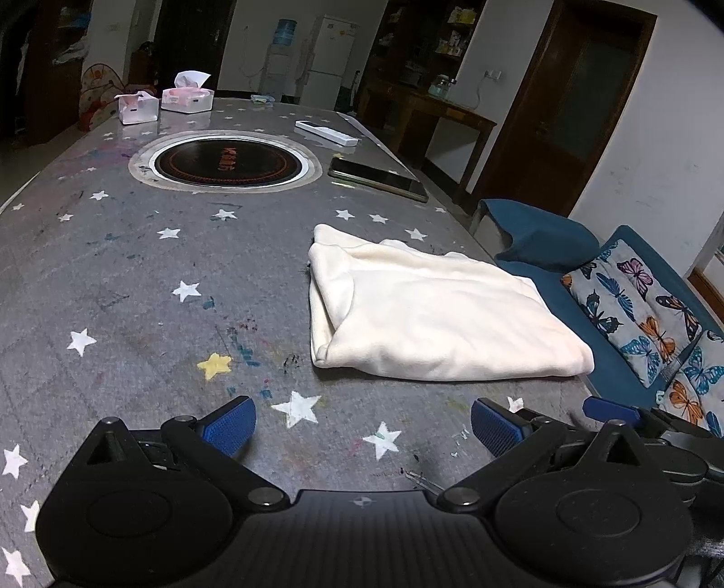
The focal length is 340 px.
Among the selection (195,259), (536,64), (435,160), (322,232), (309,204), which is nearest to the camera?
(195,259)

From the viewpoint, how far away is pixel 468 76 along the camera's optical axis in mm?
2252

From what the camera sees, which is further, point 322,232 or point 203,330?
point 322,232

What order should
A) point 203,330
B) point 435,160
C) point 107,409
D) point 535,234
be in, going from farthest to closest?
point 435,160, point 535,234, point 203,330, point 107,409

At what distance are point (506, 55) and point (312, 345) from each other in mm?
2822

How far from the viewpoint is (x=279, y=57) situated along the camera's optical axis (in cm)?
339.0

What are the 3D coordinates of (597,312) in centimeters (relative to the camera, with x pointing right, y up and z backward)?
(92.7, 1.9, -109.8)

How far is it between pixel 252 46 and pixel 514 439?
16.512ft

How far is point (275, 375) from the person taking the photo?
20.8 centimetres

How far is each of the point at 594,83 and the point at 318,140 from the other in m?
2.07

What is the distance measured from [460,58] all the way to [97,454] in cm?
340.6

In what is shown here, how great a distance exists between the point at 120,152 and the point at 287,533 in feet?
1.98

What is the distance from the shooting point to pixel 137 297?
0.21m

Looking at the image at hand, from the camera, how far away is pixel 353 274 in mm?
271

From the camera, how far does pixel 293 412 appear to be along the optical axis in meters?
0.19

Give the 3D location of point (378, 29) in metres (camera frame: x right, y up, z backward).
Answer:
(0.210, 4.018, -3.390)

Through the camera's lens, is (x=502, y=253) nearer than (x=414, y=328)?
No

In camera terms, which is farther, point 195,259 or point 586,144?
point 586,144

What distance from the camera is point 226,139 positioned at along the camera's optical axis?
20.53 inches

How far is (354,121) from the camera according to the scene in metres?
0.89

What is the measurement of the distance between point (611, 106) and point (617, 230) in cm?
85.9

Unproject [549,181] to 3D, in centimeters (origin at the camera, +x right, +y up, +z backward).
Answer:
(122.6, 90.1, -184.3)

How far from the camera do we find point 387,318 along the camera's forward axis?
0.23 meters
